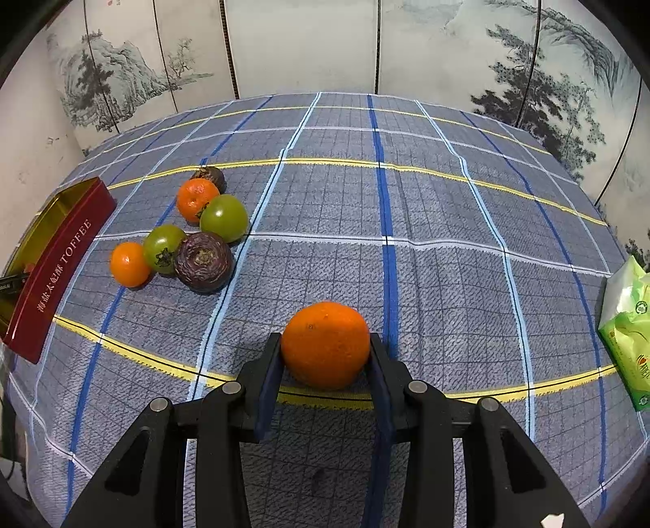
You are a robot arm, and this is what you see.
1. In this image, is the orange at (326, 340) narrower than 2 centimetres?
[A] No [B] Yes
A
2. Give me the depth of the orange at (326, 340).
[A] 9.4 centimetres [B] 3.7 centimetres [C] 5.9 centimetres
A
